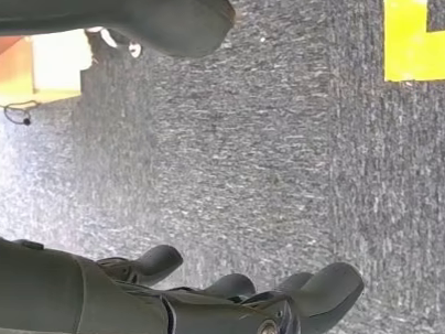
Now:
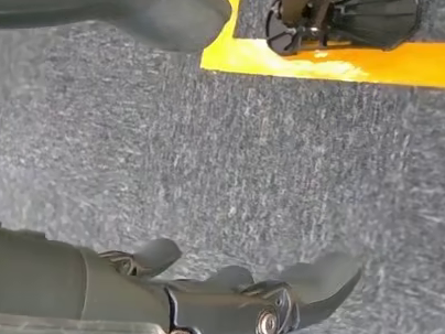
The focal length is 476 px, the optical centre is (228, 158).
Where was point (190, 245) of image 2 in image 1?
[417, 314]
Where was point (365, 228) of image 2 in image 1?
out of view
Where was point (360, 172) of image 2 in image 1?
out of view
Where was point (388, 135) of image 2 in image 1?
out of view
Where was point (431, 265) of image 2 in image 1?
out of view
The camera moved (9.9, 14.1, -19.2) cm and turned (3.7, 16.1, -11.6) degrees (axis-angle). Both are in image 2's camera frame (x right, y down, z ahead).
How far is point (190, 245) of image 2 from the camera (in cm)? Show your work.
In image 1: (417, 314)
Lens distortion: small
With the camera's turn undone = (417, 314) rotated by (-3.7, -16.1, 11.6) degrees = (242, 359)
Parallax in y = 359 - 245 = 114 px
Pixels from centre = 359 - 158 = 201 px
Depth = (focal length * move down - pixels from centre * move ahead) / parallax = (476 * 14.1 - 201 * (-19.2)) / 114 = (6711.6 - (-3859.2)) / 114 = 10570.8 / 114 = 92.7 cm
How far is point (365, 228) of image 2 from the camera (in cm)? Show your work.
In image 1: out of view, so can't triangulate
Estimated depth ~ 73.2 cm
